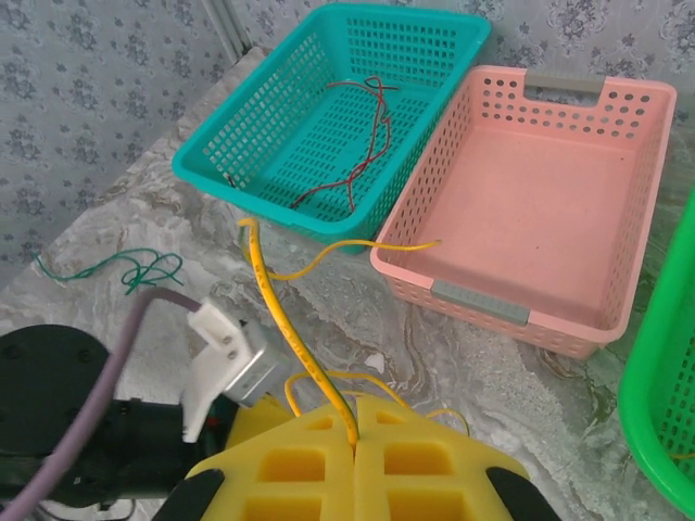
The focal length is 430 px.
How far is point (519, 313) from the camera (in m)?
0.329
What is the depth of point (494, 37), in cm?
55.0
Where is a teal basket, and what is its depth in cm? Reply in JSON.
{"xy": [288, 135], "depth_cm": 61.1}
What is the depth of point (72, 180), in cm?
68.1
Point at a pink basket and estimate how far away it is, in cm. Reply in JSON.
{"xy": [534, 190], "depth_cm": 48.1}
